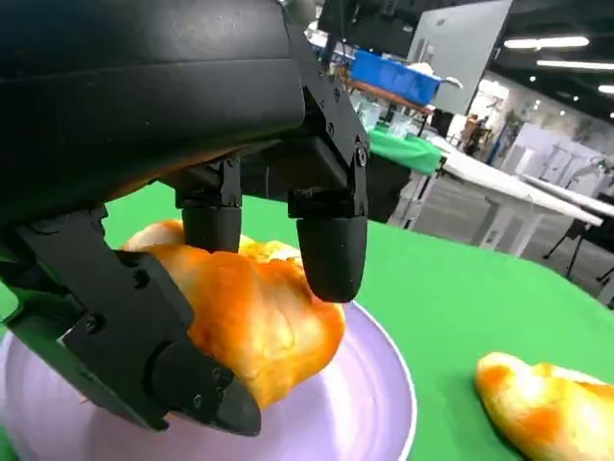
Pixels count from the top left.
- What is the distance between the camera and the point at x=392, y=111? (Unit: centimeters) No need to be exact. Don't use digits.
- Ninety-nine centimetres.
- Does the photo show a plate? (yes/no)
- Yes.
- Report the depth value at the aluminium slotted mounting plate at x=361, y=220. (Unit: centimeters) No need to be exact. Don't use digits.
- No aluminium slotted mounting plate in this image.
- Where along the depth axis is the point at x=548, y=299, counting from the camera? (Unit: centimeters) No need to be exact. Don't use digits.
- Forty-seven centimetres.
